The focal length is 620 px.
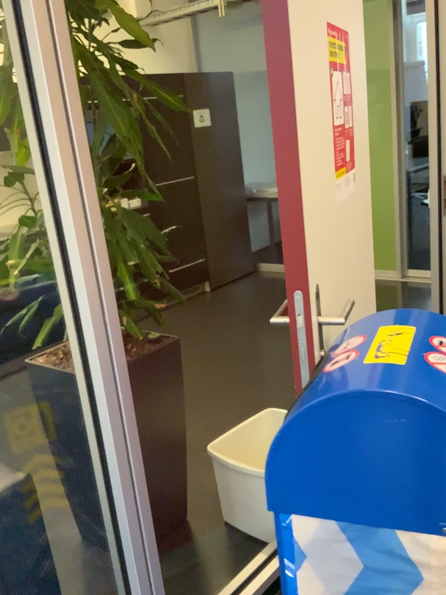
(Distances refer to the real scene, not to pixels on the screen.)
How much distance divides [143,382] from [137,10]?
47.5 inches

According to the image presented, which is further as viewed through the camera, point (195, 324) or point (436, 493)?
point (195, 324)

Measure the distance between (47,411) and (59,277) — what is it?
27.1 inches

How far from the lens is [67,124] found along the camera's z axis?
1.23 metres

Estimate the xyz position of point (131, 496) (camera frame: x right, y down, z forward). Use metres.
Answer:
(-0.21, 0.46, 1.46)

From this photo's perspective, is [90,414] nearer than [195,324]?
Yes

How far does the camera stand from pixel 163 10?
1.83 meters

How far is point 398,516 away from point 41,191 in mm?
1046

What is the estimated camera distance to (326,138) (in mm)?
1440

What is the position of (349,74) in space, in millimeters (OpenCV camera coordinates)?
(317, -558, 1550)

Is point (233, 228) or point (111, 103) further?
point (233, 228)

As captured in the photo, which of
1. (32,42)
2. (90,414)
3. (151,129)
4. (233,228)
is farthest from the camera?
(233,228)

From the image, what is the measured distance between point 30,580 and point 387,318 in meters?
1.20

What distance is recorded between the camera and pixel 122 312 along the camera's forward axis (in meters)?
2.05

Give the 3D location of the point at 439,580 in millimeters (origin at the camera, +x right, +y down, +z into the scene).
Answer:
(328, 428, 937)

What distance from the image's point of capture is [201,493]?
2.16 meters

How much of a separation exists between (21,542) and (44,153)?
1009 mm

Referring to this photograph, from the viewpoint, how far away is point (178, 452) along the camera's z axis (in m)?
2.23

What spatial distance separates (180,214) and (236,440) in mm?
941

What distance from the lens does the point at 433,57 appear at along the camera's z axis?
2686mm

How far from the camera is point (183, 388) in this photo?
81.8 inches

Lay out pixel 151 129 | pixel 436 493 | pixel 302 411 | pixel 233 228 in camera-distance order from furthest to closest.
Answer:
pixel 233 228
pixel 151 129
pixel 302 411
pixel 436 493

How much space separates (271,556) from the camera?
80.8 inches
